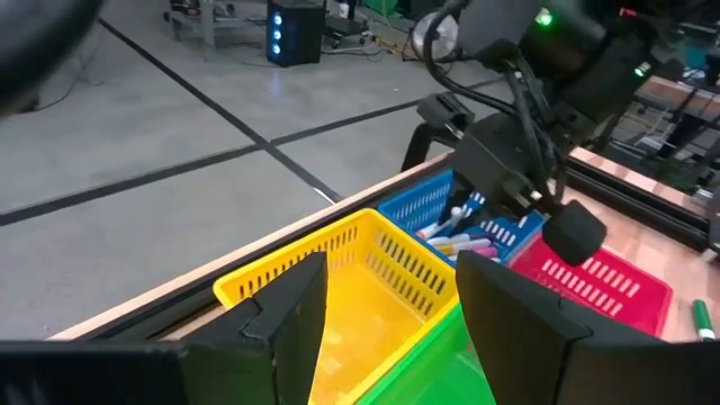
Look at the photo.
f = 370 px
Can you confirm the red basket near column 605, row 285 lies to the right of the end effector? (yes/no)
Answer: Yes.
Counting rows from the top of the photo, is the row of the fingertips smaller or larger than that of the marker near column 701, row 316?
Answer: Smaller.
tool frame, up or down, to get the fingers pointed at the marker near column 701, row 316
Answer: Down.
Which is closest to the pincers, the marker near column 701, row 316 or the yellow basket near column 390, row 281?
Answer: The yellow basket.
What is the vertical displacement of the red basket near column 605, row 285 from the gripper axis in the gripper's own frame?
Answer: Down by 0.134 m.
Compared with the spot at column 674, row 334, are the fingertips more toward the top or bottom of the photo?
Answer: Top.
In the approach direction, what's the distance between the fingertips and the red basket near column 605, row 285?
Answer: 0.203 m.
